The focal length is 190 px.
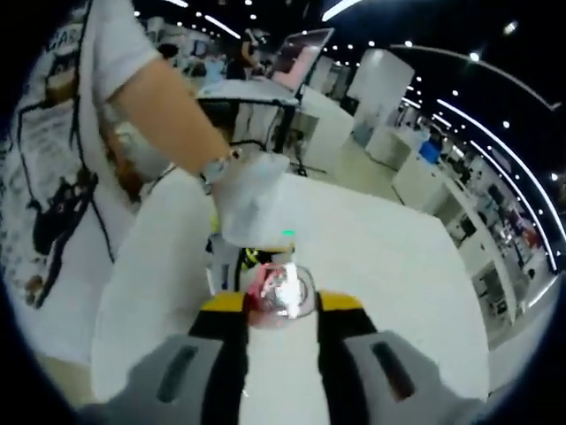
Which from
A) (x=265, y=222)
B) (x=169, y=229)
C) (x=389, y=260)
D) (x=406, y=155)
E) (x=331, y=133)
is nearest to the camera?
(x=265, y=222)

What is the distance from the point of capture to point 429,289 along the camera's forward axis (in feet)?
1.172

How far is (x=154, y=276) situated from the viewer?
0.717 feet

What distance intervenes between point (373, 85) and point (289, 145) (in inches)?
117.04

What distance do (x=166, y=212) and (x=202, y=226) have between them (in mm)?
83

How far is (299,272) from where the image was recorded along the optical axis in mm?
103

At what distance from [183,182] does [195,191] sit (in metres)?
0.043

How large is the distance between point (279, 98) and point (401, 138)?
3.065 metres

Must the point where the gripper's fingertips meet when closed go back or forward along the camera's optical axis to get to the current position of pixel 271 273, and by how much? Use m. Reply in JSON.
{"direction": "back", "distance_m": 0.025}

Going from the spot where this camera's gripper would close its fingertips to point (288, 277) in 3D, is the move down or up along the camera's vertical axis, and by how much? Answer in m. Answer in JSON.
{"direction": "up", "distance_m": 0.018}

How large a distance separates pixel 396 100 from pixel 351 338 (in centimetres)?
494.6

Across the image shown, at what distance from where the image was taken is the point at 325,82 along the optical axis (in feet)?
13.298

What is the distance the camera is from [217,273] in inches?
6.76

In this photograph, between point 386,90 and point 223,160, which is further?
point 386,90

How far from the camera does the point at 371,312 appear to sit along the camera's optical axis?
28.2 centimetres

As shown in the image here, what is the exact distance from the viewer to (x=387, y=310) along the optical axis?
292 mm

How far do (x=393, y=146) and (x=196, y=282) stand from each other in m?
3.715

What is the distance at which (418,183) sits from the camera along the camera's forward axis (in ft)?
6.787

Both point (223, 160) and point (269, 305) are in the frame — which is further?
point (223, 160)

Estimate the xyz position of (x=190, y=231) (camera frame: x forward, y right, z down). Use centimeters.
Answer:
(29.8, -16.4, 3.5)

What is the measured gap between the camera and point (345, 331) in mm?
62

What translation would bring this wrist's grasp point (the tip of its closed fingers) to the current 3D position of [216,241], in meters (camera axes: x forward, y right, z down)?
(0.045, -0.077, -0.026)

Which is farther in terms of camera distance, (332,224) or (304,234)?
(332,224)

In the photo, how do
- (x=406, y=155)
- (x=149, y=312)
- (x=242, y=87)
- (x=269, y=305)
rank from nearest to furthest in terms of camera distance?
(x=269, y=305) → (x=149, y=312) → (x=242, y=87) → (x=406, y=155)

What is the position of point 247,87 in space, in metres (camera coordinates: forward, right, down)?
(0.465, -0.110, -0.378)

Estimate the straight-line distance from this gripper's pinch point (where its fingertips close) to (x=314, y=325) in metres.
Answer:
0.173

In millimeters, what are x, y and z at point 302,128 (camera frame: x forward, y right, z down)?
(2043, 233, -982)
